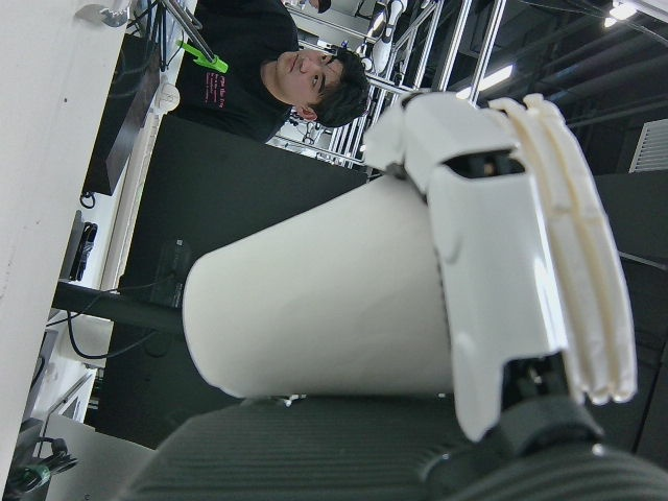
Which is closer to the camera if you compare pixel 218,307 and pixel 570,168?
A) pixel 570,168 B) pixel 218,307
A
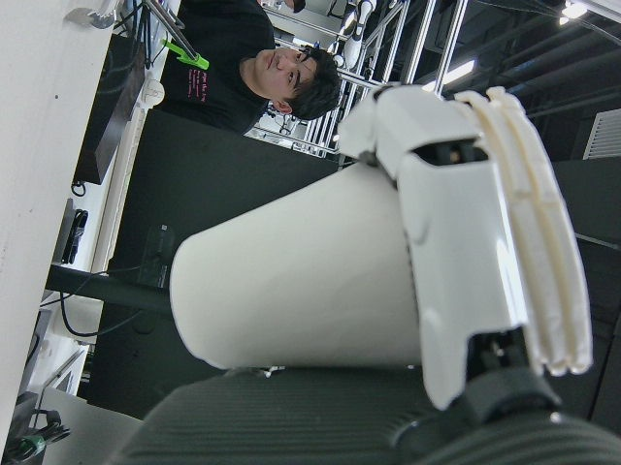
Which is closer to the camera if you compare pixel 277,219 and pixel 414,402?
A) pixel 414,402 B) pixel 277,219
A
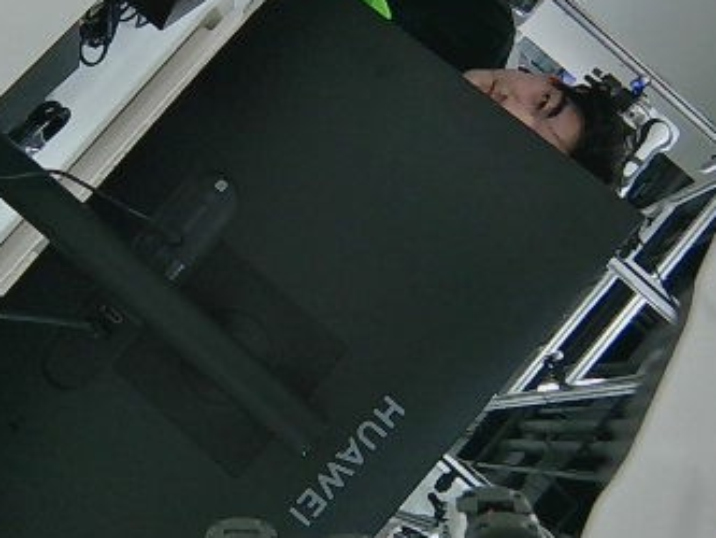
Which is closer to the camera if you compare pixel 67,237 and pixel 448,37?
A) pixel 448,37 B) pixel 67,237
B
